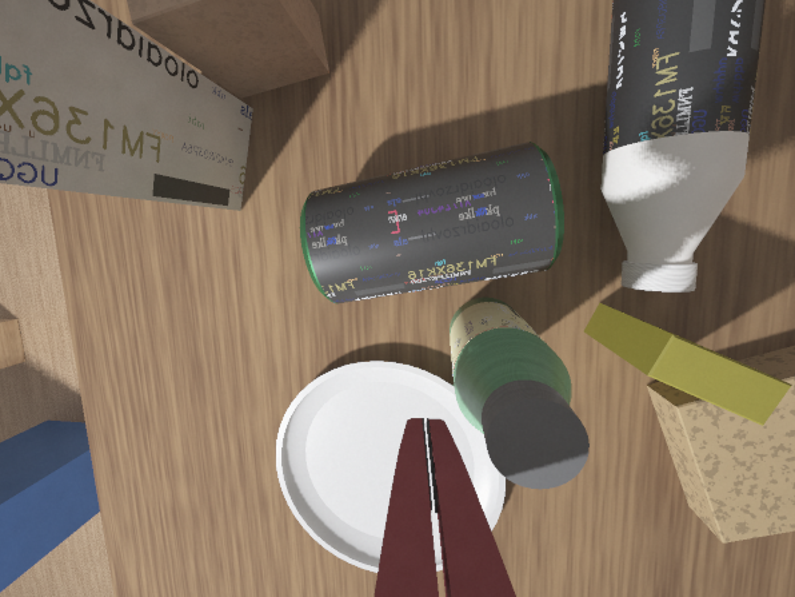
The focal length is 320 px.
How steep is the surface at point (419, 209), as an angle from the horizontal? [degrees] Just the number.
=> 16
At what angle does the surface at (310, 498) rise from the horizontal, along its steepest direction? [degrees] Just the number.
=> 24
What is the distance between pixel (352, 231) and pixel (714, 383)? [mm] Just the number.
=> 169
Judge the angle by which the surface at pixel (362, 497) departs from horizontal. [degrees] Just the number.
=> 0
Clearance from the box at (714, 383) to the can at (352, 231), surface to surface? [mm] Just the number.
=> 49
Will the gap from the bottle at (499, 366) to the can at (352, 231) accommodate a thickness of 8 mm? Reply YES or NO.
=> YES
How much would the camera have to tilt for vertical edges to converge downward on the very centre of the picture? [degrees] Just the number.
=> 14
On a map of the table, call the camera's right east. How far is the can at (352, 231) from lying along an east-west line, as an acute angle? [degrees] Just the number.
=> 10
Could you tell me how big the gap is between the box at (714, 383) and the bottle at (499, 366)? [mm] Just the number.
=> 36
